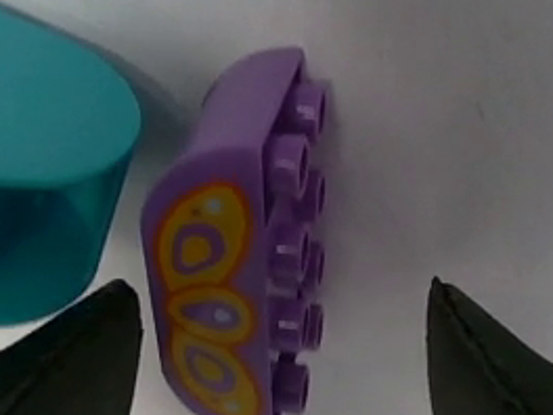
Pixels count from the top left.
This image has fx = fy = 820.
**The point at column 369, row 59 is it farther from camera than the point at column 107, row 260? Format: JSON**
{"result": false}

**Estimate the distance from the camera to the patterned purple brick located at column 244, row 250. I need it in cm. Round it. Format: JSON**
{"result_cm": 12}

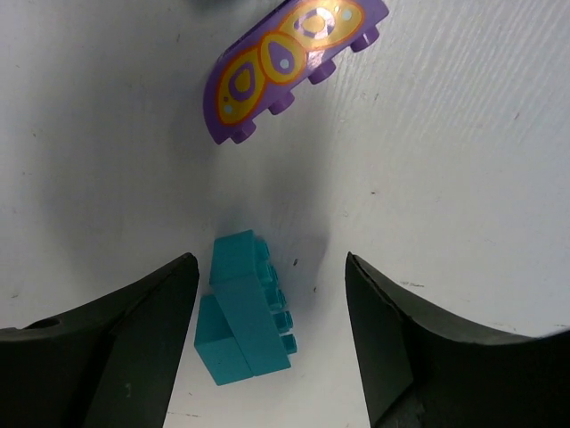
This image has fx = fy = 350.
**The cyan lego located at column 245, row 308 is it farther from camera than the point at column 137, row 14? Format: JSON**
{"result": true}

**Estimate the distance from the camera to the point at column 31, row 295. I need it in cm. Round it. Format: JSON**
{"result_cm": 17}

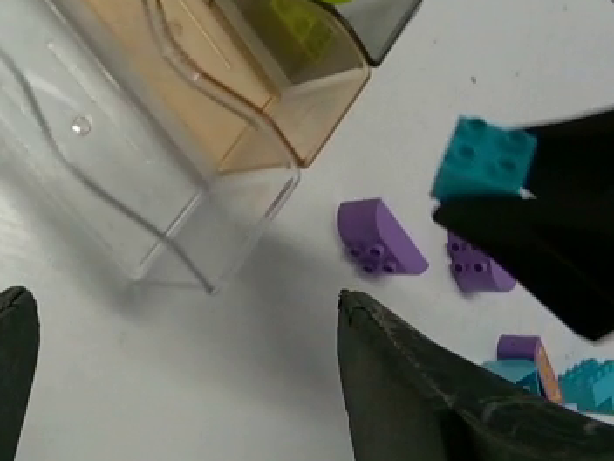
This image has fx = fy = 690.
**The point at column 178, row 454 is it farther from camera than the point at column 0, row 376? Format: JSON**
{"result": true}

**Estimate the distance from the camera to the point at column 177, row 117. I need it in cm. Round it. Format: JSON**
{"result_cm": 36}

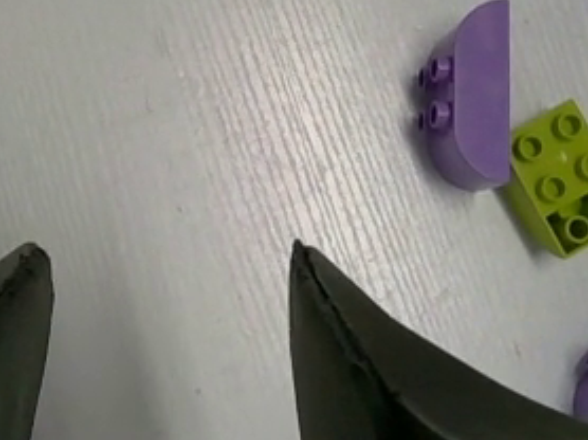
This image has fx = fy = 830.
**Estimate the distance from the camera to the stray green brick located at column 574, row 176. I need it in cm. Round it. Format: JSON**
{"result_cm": 30}

